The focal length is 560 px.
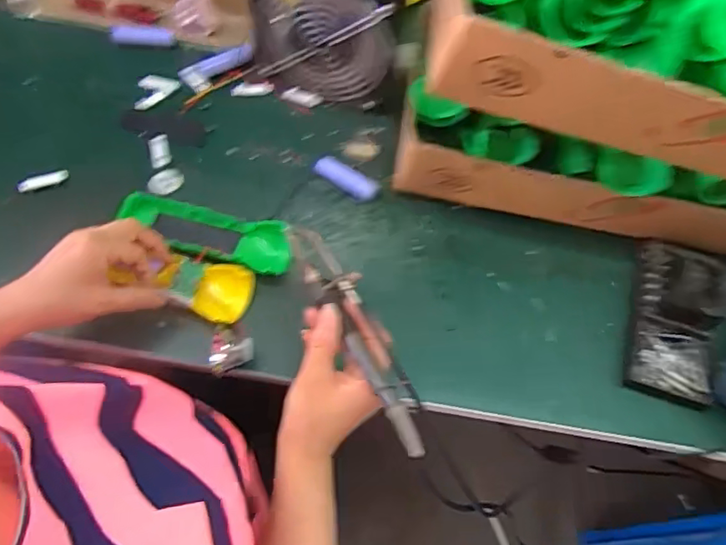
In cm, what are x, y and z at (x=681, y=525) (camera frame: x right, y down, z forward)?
(48.0, 38.1, 84.7)

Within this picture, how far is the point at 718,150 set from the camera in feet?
1.445

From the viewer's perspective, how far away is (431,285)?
1.790ft

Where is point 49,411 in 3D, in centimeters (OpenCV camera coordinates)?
(-16.0, 7.1, 28.3)

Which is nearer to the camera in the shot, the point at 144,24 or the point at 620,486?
the point at 144,24

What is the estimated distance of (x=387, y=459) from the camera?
1098 mm

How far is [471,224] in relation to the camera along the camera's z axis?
1.898ft

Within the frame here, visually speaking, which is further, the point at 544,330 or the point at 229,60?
the point at 229,60

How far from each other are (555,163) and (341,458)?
78.1 cm

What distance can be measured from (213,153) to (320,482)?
0.361 m

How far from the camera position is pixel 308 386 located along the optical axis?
38.7 cm

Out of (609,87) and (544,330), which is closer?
(609,87)

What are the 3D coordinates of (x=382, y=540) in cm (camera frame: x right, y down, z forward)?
(3.8, 52.5, 109.4)

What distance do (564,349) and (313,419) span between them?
0.872 ft

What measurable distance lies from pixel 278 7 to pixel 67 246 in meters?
0.301

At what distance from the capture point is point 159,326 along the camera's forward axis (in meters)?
0.500

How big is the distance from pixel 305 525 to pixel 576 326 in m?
0.312

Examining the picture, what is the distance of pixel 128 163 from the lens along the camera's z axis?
0.577 metres

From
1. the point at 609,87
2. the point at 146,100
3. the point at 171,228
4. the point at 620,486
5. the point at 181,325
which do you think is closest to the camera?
the point at 609,87

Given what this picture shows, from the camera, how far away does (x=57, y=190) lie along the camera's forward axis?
1.817 ft

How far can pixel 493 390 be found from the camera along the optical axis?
0.502m

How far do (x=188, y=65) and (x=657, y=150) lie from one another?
19.23 inches

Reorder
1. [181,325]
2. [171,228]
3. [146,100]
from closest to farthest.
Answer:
1. [181,325]
2. [171,228]
3. [146,100]
